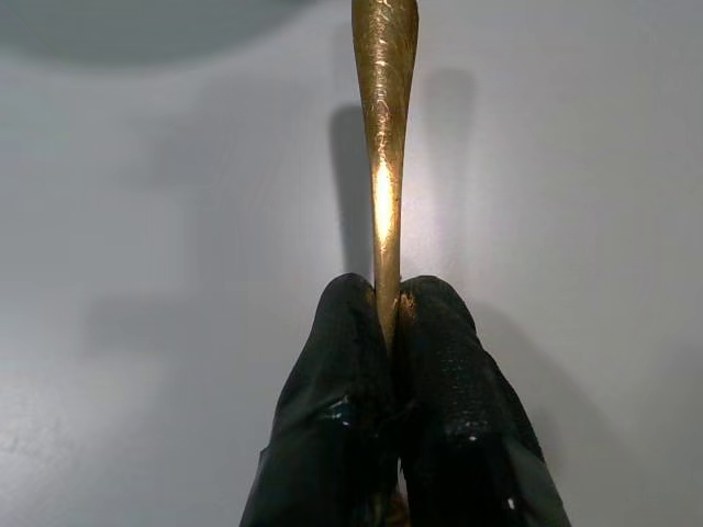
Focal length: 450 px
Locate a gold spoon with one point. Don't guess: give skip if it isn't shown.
(383,144)
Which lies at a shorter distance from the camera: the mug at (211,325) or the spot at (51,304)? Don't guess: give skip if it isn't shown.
skip
